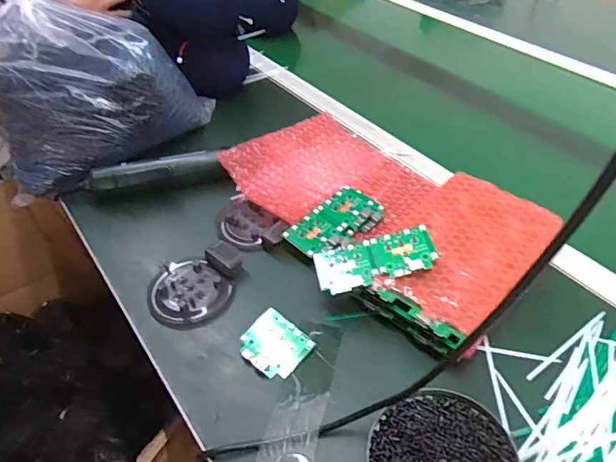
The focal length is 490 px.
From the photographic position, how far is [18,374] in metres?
0.995

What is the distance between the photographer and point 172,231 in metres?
0.624

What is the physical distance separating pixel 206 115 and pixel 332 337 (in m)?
0.462

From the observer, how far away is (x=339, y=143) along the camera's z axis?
672 millimetres

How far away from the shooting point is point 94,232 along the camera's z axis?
0.600 meters

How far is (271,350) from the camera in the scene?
0.457 meters

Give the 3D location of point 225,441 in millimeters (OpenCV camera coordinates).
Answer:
(-67, 174, 403)

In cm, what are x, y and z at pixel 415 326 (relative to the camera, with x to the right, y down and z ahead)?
(10.1, 9.1, 45.5)

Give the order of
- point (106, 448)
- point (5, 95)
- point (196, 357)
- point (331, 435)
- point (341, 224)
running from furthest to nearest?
1. point (106, 448)
2. point (5, 95)
3. point (341, 224)
4. point (196, 357)
5. point (331, 435)

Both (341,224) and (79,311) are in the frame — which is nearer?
(341,224)

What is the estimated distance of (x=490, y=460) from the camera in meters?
0.364

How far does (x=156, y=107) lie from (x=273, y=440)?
0.445 metres

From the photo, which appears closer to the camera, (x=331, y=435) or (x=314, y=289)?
(x=331, y=435)

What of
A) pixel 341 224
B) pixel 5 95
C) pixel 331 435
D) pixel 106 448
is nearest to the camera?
pixel 331 435

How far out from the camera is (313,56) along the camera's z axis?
3.551 ft

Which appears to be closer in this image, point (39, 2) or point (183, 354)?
point (183, 354)

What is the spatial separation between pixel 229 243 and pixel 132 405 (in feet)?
2.129

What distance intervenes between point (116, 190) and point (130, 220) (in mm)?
40

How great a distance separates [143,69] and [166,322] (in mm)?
330

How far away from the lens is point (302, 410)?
41.8 centimetres

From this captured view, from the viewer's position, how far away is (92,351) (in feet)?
3.447

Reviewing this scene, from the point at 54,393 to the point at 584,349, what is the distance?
98.3 cm

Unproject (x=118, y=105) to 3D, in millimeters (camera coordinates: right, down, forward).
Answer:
(-244, -162, 635)
